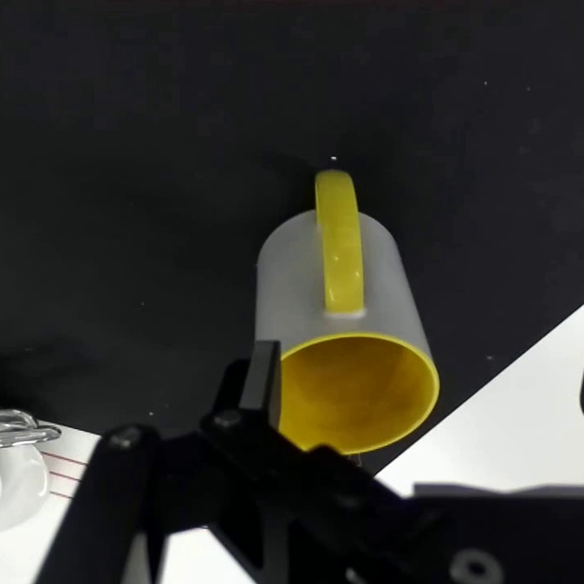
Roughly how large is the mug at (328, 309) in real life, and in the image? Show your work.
Actual size ≈ 12.3 cm
Endpoints: (298, 215), (373, 448)
Apparent size = √((373 − 298)² + (448 − 215)²) = 245 px
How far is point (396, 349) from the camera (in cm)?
28.4
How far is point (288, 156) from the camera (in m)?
0.271
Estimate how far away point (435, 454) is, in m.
0.453
